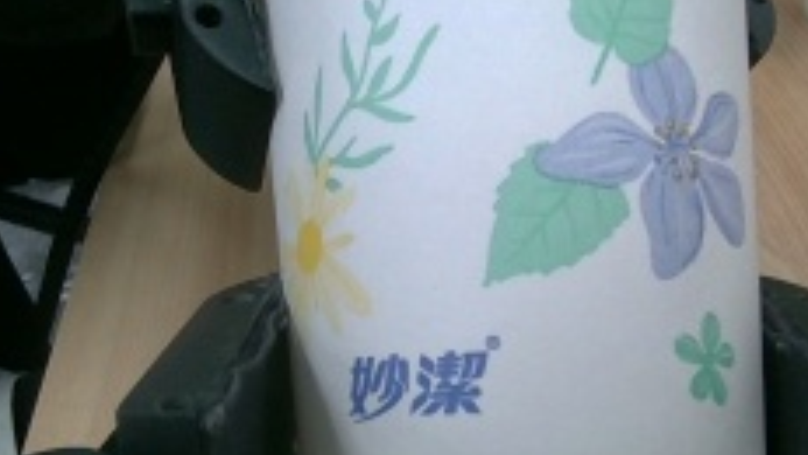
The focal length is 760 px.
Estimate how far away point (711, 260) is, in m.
0.079
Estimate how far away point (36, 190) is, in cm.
135.0
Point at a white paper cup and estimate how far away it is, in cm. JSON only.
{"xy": [515, 180], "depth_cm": 7.5}
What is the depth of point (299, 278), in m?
0.088
